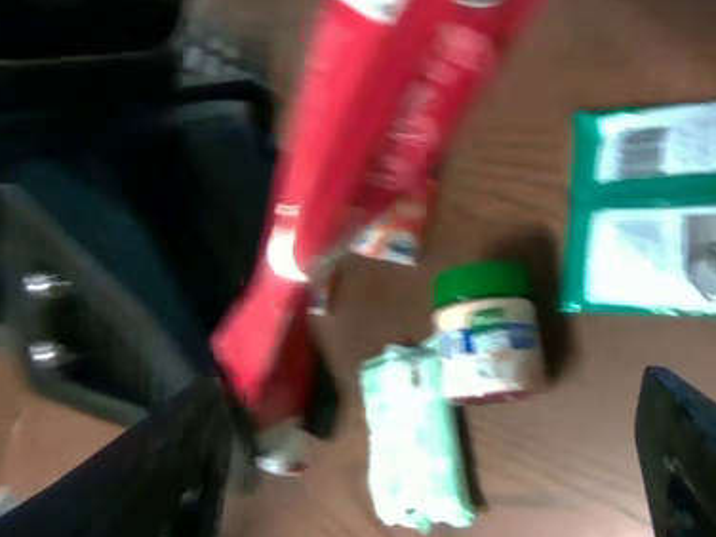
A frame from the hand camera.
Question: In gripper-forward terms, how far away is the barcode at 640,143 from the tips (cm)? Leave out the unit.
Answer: 30.8

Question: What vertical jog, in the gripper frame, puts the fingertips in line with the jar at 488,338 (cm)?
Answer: 16.5 down

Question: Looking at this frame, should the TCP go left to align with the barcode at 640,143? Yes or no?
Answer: no

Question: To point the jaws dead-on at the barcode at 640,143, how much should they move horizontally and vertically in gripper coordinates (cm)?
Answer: 14.0 right, then 6.2 down

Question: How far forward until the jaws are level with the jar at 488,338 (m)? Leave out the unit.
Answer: 0.240

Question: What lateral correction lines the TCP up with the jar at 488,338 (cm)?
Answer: 4.0 right

